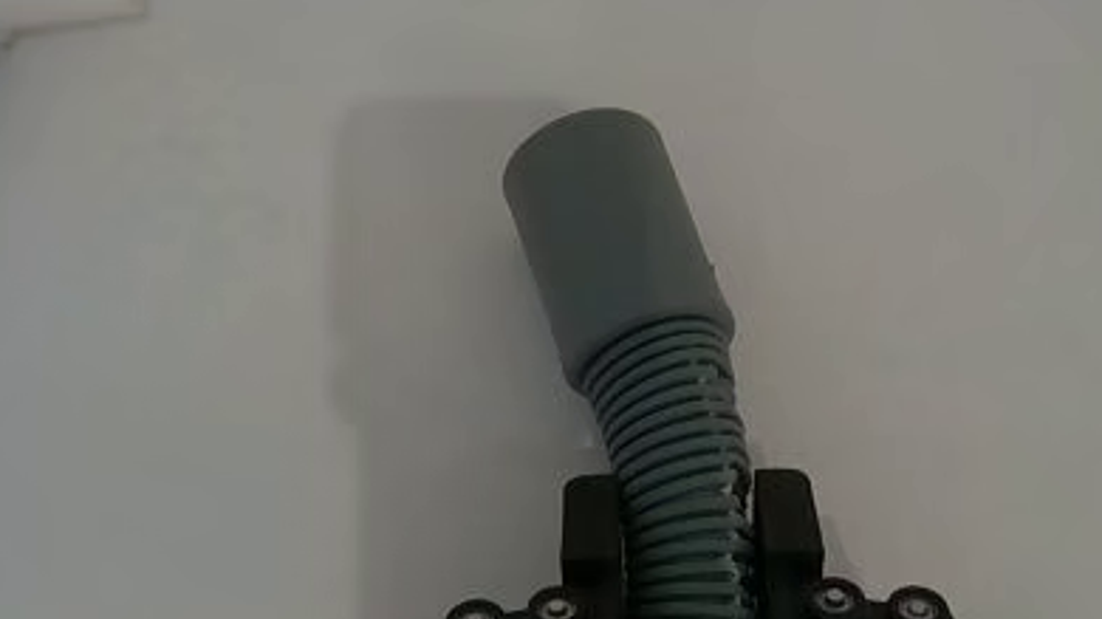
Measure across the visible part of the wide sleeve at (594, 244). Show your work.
Physical span: about 2.6 cm
Edge pixels: (528, 267), (689, 212)
Apparent span = sqrt((689 - 528)^2 + (267 - 212)^2) = 170 px
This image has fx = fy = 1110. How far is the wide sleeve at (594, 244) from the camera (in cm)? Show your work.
Distance = focal length * physical span / apparent span = 1110 * 2.6 / 170 = 17.0 cm
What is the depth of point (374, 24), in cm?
19.6
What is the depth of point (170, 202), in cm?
18.2
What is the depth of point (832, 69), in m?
0.191
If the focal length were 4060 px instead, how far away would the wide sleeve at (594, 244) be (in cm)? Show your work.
Distance = focal length * physical span / apparent span = 4060 * 2.6 / 170 = 62.1 cm
